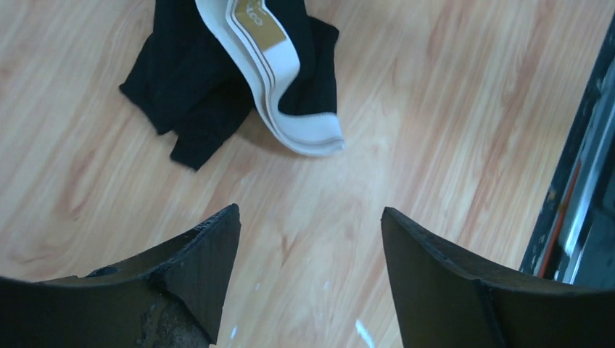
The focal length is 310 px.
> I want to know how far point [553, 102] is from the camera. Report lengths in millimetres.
about 305 millimetres
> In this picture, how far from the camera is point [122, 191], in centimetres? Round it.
about 23 centimetres
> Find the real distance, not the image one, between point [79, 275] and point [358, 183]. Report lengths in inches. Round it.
about 9 inches
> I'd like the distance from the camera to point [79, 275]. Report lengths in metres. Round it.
about 0.22 metres
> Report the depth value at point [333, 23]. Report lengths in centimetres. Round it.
about 27 centimetres
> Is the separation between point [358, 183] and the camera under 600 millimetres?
yes
